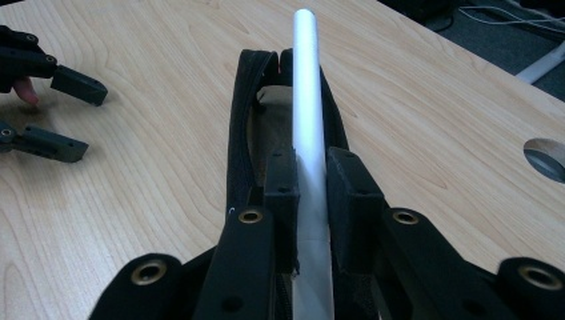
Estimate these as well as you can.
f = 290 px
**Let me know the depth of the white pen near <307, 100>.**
4.6 inches.

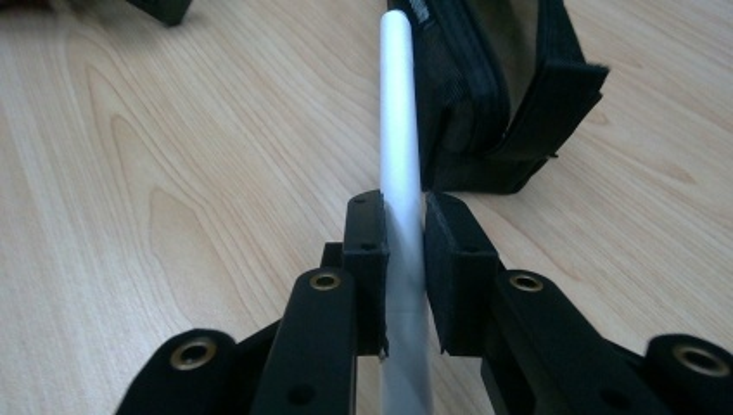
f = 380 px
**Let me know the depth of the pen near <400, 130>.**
4.9 inches.

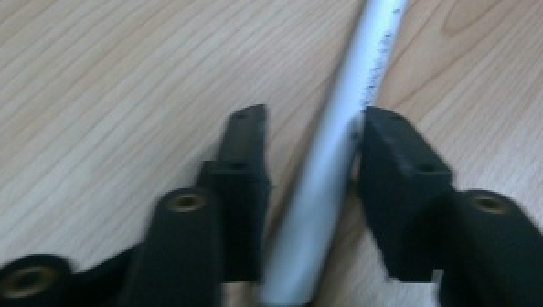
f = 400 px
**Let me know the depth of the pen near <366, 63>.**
4.3 inches.

